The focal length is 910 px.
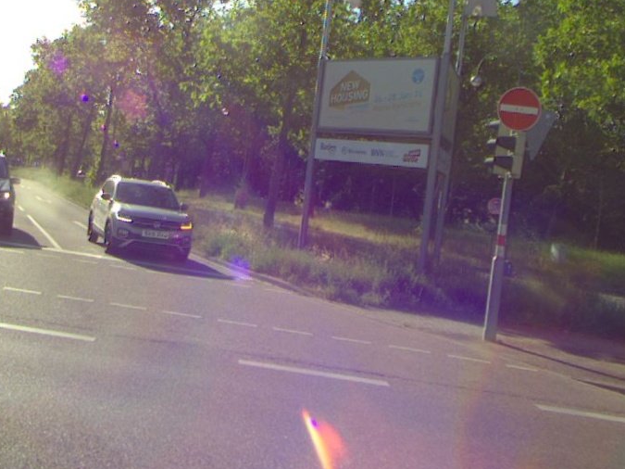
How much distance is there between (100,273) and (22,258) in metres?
1.55

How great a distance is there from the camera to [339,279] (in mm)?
16523

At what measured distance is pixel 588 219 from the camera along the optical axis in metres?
61.9

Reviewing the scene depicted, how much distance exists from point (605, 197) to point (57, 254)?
47939 millimetres

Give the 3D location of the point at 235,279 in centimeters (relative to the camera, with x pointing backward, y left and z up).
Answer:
(-1707, 147, -80)

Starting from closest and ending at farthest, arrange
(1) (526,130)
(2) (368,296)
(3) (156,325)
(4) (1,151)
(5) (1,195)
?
(3) (156,325) < (1) (526,130) < (2) (368,296) < (5) (1,195) < (4) (1,151)

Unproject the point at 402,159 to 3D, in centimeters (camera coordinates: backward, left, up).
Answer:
(-1934, -176, 149)

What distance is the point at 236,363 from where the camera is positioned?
884cm

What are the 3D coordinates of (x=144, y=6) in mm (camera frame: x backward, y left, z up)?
(-37203, 6975, 9154)

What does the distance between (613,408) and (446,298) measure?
6.70 m

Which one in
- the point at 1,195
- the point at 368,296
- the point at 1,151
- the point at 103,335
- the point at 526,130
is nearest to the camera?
the point at 103,335

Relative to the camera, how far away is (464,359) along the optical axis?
452 inches

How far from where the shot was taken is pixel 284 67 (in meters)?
23.7

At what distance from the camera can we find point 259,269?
18.5m

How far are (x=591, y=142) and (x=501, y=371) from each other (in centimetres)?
3344

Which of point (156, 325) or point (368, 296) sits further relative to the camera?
point (368, 296)

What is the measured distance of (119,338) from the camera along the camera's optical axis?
359 inches

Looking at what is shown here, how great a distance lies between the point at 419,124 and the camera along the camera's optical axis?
62.7 ft

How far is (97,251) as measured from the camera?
18.2m

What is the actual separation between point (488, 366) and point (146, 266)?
24.7 feet

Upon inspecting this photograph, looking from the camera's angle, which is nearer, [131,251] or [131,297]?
[131,297]

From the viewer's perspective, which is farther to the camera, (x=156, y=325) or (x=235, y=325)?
(x=235, y=325)

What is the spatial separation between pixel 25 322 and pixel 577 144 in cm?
3555
